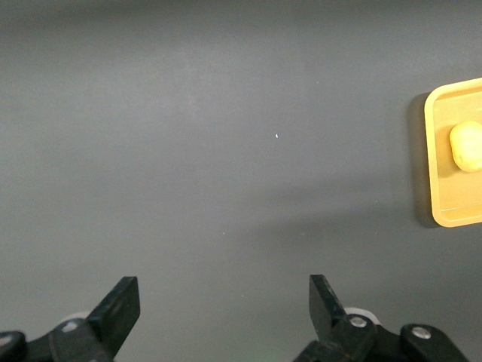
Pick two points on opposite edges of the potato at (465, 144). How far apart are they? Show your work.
Physical size: about 9.0 cm
Edges: (465, 121), (465, 171)
Size in pixels = 171 - 121 = 50 px
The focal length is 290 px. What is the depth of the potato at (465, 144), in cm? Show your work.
Depth = focal length * physical size / size in pixels = 290 * 9.0 / 50 = 52.2 cm
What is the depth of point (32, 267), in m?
0.617
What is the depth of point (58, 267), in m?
0.616
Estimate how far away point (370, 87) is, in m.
0.535
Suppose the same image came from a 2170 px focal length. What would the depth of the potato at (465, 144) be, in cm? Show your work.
Depth = focal length * physical size / size in pixels = 2170 * 9.0 / 50 = 390.6 cm
